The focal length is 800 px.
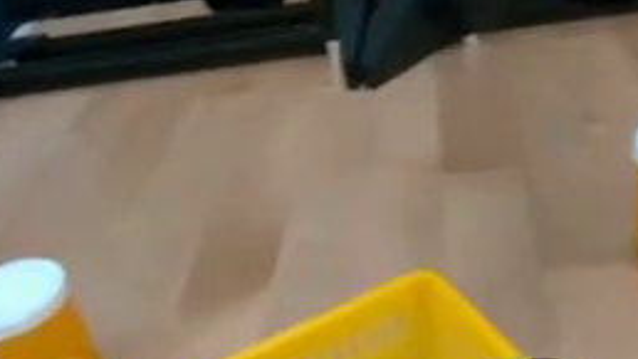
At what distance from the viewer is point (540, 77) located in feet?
1.841

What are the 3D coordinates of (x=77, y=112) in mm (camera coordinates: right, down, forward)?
(-183, -50, 658)

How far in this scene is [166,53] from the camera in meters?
0.688

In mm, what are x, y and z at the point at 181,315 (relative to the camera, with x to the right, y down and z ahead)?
(-68, 70, 415)

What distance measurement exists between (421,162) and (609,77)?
0.156 meters

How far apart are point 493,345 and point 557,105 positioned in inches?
11.49

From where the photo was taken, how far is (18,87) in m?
0.713

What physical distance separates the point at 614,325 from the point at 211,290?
20.6 centimetres

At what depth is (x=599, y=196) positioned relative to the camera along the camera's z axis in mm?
428

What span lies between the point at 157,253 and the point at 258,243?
5.9 centimetres

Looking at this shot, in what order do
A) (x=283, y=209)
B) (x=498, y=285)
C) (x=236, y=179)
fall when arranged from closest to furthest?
(x=498, y=285) < (x=283, y=209) < (x=236, y=179)

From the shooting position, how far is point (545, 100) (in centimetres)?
53.2

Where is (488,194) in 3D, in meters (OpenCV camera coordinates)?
(0.098, 0.009, 0.452)

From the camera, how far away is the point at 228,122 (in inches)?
23.43

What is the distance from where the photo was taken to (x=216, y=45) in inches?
26.91

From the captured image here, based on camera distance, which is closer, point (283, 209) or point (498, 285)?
point (498, 285)

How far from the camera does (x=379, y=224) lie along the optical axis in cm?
44.8

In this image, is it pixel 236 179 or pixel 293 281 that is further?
pixel 236 179

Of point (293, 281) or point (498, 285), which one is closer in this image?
point (498, 285)

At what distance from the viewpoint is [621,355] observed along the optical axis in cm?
32.7

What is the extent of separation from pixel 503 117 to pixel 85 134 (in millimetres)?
308

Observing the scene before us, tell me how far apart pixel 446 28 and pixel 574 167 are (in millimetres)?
213

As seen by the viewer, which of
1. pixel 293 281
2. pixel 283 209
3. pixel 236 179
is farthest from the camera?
pixel 236 179
